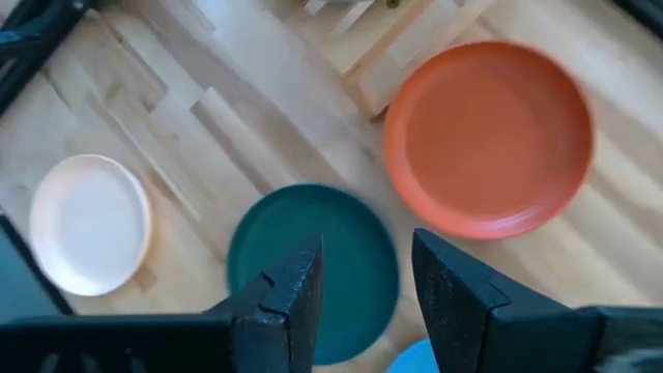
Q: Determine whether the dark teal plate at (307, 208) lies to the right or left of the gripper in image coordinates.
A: left
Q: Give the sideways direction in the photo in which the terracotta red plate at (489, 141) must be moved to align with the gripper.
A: left
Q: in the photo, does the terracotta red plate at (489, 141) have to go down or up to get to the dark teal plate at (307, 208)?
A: down
